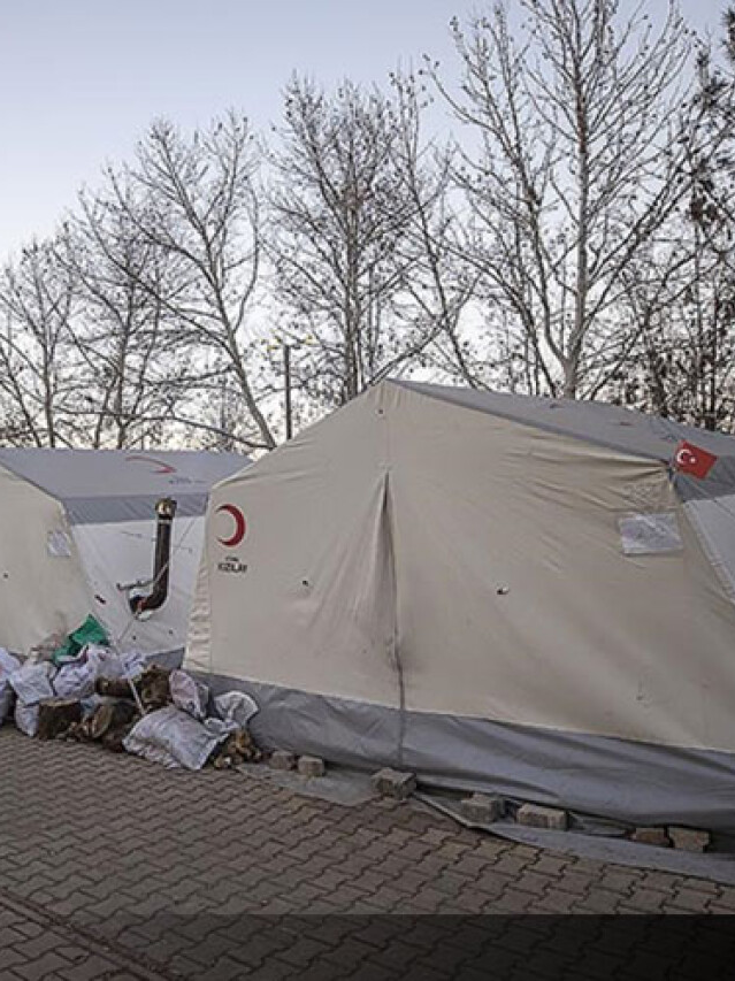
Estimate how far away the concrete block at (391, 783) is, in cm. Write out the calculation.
Opposite edges: (371, 780), (417, 786)
Real span ≈ 30.8 cm
Apparent span = √((417 − 371)² + (786 − 780)²) = 46 px
Focal length ≈ 860 px
Depth = focal length × real span ÷ apparent span = 860 × 30.8 ÷ 46 = 575.8 cm
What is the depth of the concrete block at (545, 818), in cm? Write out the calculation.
Opposite edges: (515, 813), (569, 822)
Real span ≈ 31.8 cm
Apparent span = √((569 − 515)² + (822 − 813)²) = 55 px
Depth = focal length × real span ÷ apparent span = 860 × 31.8 ÷ 55 = 497.2 cm
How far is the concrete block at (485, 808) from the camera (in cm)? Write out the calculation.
Opposite edges: (459, 804), (505, 811)
Real span ≈ 28.0 cm
Apparent span = √((505 − 459)² + (811 − 804)²) = 47 px
Depth = focal length × real span ÷ apparent span = 860 × 28.0 ÷ 47 = 512.3 cm
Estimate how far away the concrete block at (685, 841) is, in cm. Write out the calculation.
Opposite edges: (666, 834), (710, 841)
Real span ≈ 24.0 cm
Apparent span = √((710 − 666)² + (841 − 834)²) = 45 px
Depth = focal length × real span ÷ apparent span = 860 × 24.0 ÷ 45 = 458.7 cm
